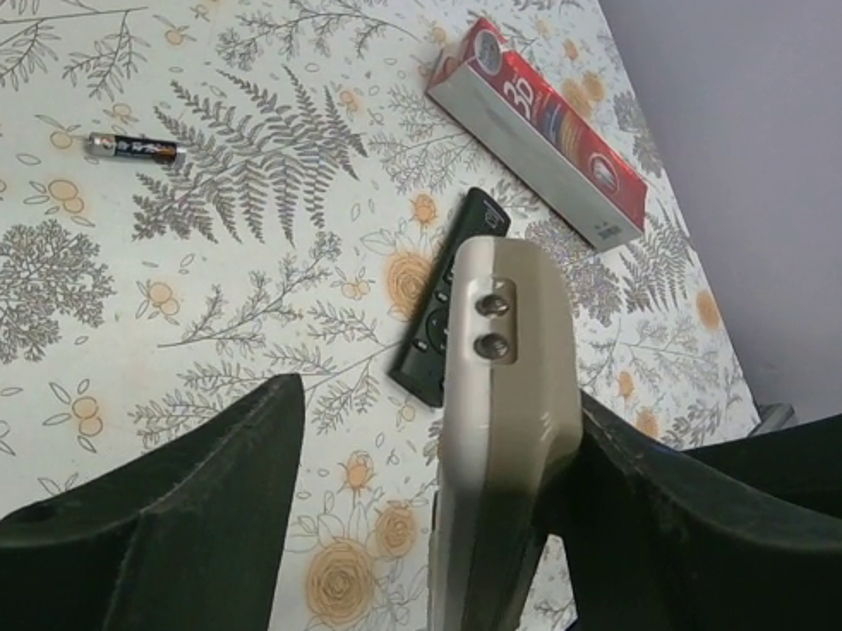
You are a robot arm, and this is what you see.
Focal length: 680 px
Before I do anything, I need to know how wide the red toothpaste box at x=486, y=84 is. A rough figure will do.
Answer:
6 cm
